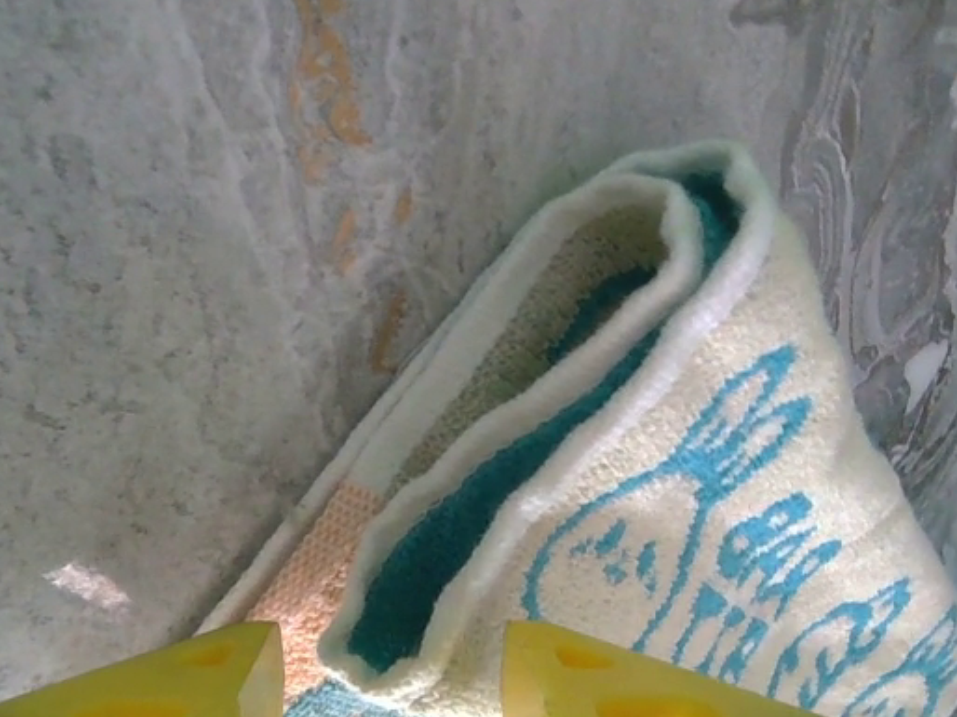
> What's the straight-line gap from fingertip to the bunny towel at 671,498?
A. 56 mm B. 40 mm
A. 56 mm
